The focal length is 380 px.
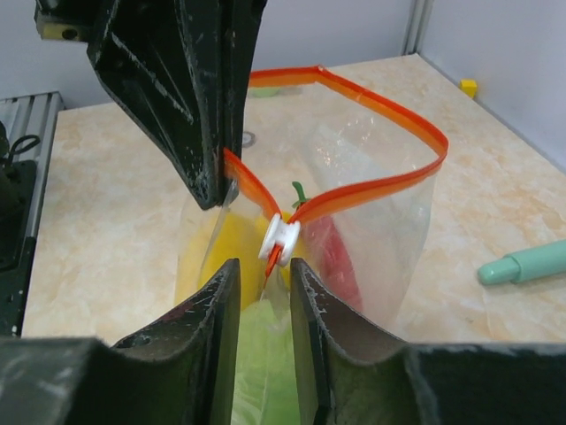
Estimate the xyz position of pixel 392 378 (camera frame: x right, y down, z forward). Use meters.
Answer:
(0.011, 0.017, 0.040)

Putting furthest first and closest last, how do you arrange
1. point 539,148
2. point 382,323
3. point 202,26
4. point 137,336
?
point 539,148 → point 382,323 → point 202,26 → point 137,336

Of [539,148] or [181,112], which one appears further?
[539,148]

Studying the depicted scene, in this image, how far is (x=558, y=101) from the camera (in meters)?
0.56

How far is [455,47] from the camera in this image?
28.91 inches

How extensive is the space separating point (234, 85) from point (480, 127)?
582 mm

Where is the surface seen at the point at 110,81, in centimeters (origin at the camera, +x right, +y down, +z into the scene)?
(-7.5, -5.7, 16.4)

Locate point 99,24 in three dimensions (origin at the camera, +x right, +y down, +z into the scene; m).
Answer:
(-0.074, -0.076, 0.152)

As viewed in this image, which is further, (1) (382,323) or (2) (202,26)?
(1) (382,323)

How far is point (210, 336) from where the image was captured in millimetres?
81

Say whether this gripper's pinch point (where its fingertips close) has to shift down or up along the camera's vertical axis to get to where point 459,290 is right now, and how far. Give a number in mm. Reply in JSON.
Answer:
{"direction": "down", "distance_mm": 62}

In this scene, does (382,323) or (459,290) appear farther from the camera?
(459,290)

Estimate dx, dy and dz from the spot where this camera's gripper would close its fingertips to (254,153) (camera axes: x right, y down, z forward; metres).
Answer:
(-0.037, -0.109, 0.425)

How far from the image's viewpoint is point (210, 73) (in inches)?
5.60

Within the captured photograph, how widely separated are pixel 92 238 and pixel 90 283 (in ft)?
0.22

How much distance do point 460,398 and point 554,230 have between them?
542 millimetres

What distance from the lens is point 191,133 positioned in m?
0.16

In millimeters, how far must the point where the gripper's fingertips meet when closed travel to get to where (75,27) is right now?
124

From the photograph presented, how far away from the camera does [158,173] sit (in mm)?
543

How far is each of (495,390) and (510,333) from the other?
417mm

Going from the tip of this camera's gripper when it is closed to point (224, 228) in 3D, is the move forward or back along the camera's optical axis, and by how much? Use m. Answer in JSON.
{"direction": "forward", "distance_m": 0.020}

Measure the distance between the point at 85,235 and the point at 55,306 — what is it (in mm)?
99

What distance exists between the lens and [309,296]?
0.341 feet

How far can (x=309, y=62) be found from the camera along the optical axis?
2.638 feet

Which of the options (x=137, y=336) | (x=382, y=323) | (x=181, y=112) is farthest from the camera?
(x=382, y=323)

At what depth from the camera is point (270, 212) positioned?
13.7 centimetres

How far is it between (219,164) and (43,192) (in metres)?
0.48
